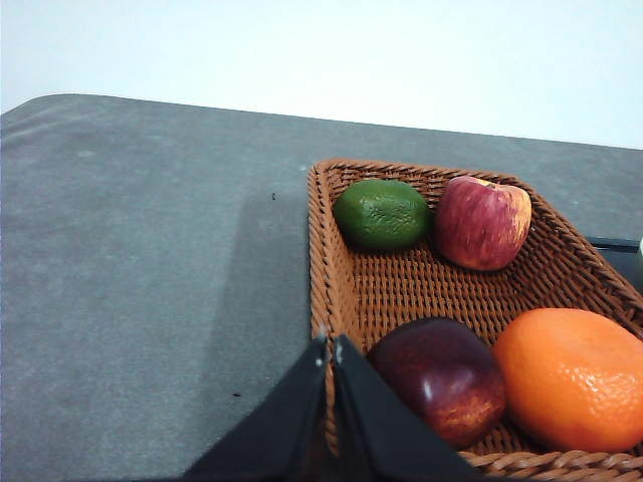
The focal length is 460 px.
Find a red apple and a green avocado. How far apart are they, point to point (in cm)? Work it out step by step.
Red apple: pixel (482, 222), depth: about 33.4 cm
Green avocado: pixel (382, 213), depth: about 34.9 cm
Difference across the image: about 7.2 cm
Depth difference = 34.9 - 33.4 = 1.5 cm
Distance = sqrt(difference across the image^2 + depth difference^2) = sqrt(7.2^2 + 1.5^2) = 7.4 cm
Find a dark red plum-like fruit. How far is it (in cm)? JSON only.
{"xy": [444, 378], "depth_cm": 19.6}
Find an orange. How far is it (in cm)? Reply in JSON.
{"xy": [570, 378], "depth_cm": 20.8}
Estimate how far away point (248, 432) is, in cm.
8.0
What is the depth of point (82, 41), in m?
0.650
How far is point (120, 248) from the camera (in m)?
0.364
